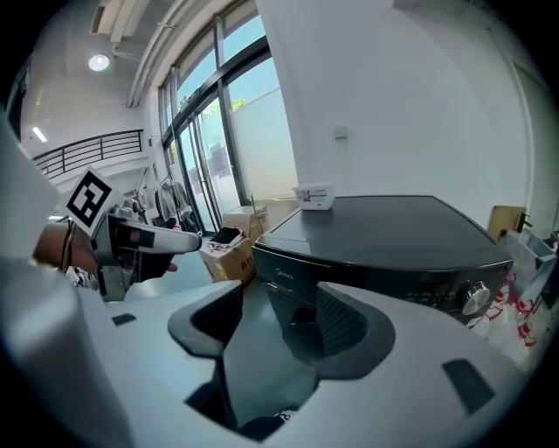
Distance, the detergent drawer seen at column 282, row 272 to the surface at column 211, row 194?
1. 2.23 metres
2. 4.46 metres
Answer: 1
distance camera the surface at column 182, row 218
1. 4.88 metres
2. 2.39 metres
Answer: 2
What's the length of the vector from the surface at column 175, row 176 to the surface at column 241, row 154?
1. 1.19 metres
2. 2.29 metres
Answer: 2
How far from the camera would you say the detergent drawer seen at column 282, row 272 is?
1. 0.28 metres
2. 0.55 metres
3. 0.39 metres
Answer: 1
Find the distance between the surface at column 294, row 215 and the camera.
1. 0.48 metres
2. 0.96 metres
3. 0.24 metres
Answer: 1
